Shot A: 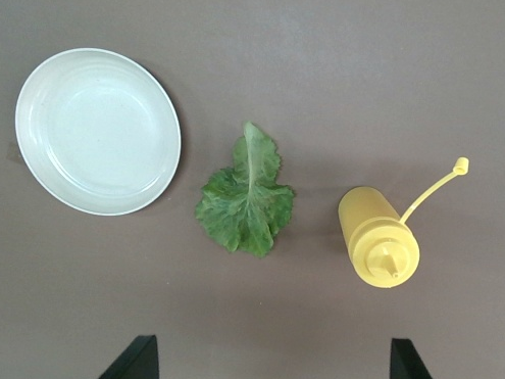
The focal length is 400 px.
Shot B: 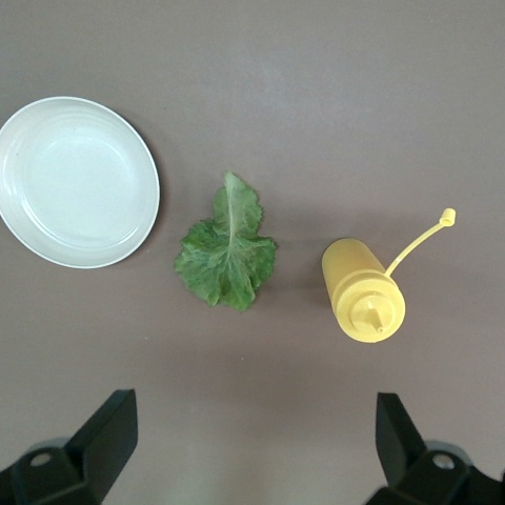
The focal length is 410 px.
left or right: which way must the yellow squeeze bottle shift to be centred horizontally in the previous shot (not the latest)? left
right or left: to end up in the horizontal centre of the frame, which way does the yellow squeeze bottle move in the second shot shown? left
